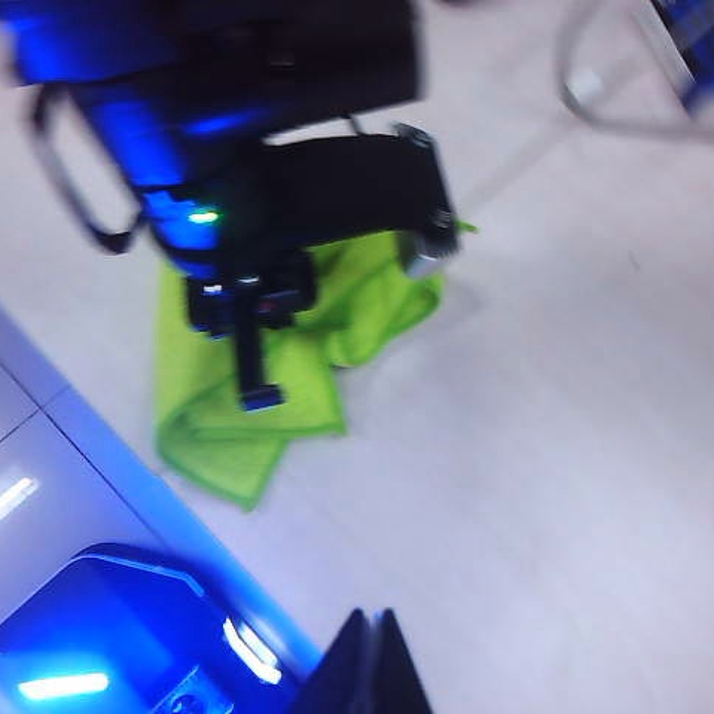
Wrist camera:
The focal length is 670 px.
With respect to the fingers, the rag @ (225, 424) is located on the left.
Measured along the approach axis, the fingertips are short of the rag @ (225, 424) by 0.223 m.
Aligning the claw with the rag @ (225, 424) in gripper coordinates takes 0.107 m to the left and 0.138 m down.
